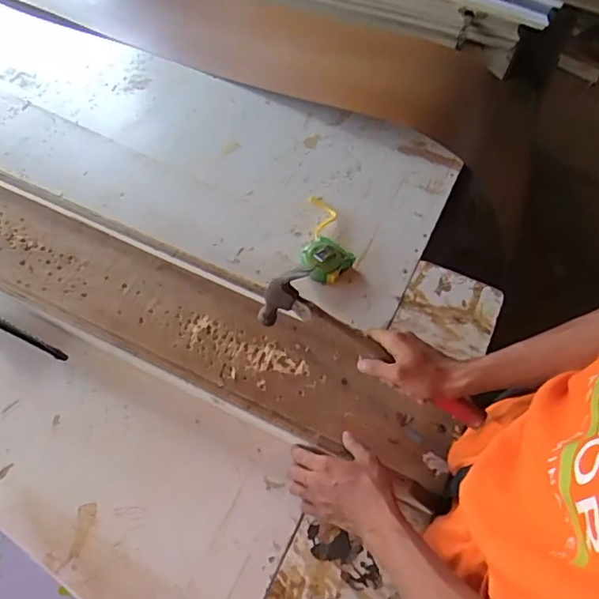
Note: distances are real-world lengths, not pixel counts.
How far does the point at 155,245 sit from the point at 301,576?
20.50 inches

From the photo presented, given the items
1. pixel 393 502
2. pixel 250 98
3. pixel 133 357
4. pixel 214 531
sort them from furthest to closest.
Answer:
pixel 250 98, pixel 133 357, pixel 214 531, pixel 393 502

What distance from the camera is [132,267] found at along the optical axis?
84.3 cm

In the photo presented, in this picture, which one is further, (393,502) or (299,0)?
(299,0)

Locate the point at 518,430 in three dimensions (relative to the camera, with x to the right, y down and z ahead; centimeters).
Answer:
(19.5, 11.7, 48.4)

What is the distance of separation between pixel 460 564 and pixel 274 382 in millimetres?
332

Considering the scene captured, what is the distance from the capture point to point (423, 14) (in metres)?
1.23

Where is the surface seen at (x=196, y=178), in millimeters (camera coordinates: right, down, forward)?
(-187, -220, 982)

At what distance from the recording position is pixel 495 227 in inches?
59.52

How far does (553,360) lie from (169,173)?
0.72 meters

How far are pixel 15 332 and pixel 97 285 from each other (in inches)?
5.26

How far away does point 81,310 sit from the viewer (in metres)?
0.81

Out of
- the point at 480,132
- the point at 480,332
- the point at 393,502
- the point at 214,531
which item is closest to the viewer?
the point at 393,502

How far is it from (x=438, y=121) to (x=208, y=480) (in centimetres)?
94.3

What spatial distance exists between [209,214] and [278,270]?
16.8 centimetres

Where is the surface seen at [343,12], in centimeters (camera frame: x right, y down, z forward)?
(10.2, -67.0, 126.4)

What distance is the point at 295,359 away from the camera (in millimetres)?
778

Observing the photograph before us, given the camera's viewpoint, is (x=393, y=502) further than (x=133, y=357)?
No

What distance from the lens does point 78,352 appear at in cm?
78.2

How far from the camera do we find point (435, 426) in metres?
0.73

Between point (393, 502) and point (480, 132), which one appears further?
point (480, 132)

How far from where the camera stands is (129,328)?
0.78 metres

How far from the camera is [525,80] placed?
4.205 ft
